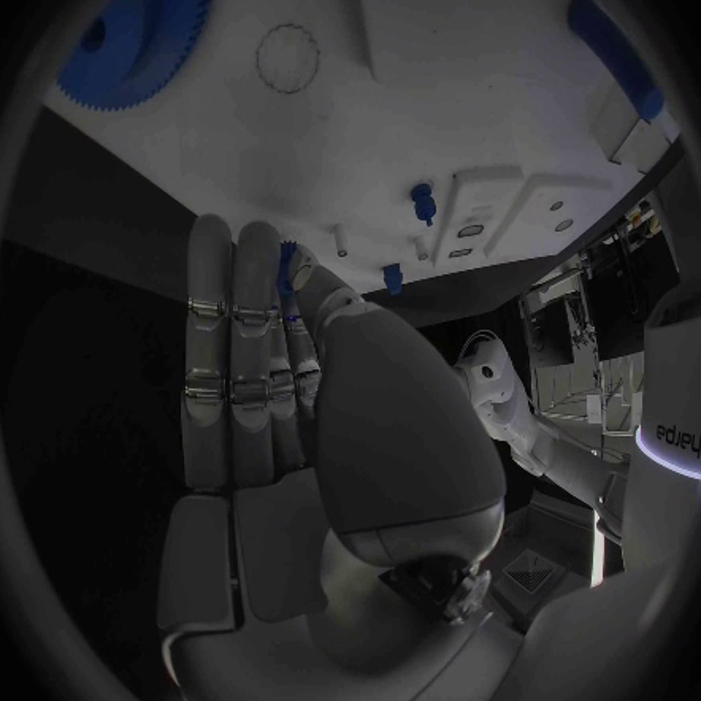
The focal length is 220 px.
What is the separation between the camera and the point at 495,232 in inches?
6.50

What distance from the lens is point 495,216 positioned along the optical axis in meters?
0.14

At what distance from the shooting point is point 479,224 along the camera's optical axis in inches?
5.85

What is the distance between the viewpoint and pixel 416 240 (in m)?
0.18

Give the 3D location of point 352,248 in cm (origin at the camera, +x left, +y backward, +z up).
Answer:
(-0.2, -17.9, 7.2)

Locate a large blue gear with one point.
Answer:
(132, 40)

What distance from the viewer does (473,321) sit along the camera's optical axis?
1230 mm

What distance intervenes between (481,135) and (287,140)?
4.06 inches

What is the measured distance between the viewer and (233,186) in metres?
0.09

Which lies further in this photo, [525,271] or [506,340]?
[506,340]

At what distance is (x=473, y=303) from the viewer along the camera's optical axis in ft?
1.50

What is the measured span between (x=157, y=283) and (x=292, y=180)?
0.561 feet

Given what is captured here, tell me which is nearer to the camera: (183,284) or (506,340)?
(183,284)

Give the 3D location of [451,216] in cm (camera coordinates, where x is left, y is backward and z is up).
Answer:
(-7.7, -13.8, 8.0)

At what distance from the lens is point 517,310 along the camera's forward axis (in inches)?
46.24

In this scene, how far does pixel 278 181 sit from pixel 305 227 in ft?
0.14

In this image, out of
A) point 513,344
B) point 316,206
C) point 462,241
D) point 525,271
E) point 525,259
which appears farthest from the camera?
point 513,344

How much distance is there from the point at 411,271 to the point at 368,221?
0.12 m
